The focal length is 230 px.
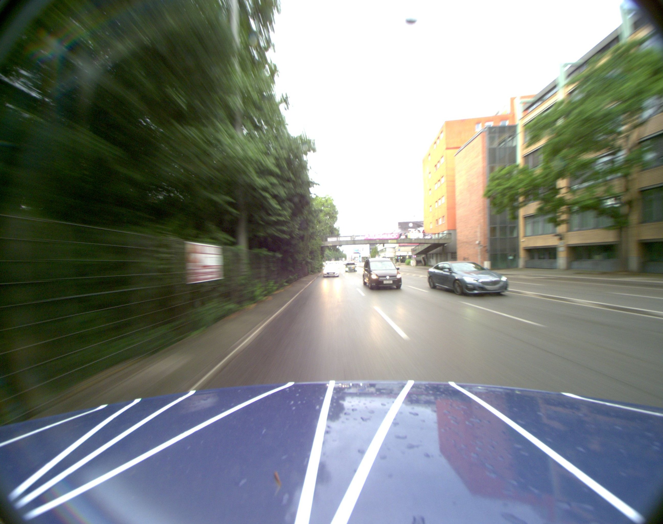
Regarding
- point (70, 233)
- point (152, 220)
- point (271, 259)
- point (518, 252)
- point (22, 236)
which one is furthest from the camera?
point (518, 252)

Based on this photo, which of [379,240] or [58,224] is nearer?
[58,224]

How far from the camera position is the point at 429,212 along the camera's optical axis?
56.9 metres

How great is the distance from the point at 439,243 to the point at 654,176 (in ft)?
85.2

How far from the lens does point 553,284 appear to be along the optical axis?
1361 cm

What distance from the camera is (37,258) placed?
2342 millimetres

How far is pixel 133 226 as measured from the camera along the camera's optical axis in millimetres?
4638

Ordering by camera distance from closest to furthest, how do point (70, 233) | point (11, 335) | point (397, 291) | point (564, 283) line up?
point (11, 335), point (70, 233), point (397, 291), point (564, 283)

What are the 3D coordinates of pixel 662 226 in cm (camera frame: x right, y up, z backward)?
(2533, 290, -1786)

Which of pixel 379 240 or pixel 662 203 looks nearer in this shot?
pixel 662 203

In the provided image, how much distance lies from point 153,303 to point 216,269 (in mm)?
1485

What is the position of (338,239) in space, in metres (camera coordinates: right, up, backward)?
(0.96, 4.51, -42.11)

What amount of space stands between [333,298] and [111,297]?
7.67 m

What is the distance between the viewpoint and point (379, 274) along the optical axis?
13775 mm

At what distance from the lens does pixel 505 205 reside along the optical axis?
20244 mm

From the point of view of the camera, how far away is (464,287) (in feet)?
33.8

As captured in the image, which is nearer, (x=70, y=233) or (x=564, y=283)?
(x=70, y=233)

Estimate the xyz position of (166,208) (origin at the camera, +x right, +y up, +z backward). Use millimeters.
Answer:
(-3873, 1298, -5429)

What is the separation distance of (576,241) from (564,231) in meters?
1.65

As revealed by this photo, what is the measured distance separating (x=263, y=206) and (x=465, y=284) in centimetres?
898

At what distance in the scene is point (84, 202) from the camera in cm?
435

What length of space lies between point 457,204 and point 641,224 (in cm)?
2137

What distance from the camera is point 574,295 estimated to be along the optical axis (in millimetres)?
9621
